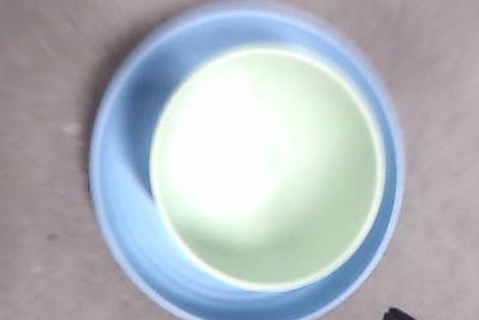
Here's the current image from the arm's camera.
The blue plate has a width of two hundred five millimetres.
